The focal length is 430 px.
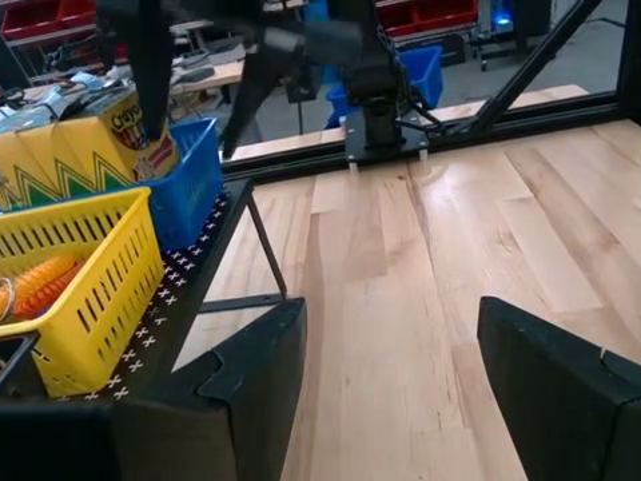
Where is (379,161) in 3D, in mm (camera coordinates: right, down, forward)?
(93, -123, 666)

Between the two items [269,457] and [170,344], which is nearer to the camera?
[269,457]

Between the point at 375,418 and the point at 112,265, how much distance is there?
0.212 m

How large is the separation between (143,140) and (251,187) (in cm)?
10.3

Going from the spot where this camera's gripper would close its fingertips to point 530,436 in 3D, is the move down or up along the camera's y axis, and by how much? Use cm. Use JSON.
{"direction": "down", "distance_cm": 1.7}

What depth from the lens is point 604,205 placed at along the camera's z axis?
1.491ft

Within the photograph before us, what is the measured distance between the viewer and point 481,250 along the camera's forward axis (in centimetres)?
44.6

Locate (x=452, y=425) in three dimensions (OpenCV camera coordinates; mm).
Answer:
(94, 132, 299)

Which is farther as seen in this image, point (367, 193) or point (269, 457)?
point (367, 193)

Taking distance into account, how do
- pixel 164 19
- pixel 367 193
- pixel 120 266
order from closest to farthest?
pixel 120 266
pixel 164 19
pixel 367 193

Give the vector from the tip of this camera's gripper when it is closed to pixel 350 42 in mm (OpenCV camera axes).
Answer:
(-1, -135, 141)

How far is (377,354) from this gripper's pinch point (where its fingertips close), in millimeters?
275

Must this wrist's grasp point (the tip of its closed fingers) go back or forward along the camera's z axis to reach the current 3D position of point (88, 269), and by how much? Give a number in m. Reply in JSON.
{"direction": "forward", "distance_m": 0.094}

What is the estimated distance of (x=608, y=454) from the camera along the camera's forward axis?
0.057 meters

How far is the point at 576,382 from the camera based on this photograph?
2.51 inches

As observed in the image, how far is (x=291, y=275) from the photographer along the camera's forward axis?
1.611 feet

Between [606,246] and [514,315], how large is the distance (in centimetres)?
39.6

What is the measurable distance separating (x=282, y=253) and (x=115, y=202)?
27.9cm

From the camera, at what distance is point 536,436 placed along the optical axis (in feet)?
0.251

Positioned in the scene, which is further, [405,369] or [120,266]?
[405,369]

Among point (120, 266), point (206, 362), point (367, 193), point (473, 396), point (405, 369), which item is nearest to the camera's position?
point (206, 362)

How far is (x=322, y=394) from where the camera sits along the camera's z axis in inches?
13.81

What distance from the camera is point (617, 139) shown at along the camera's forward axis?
22.13 inches

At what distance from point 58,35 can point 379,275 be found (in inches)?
166.47

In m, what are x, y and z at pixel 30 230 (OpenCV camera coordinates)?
(-0.179, -0.006, 0.281)

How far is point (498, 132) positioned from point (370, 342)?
42.4cm

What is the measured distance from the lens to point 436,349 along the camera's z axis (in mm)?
357
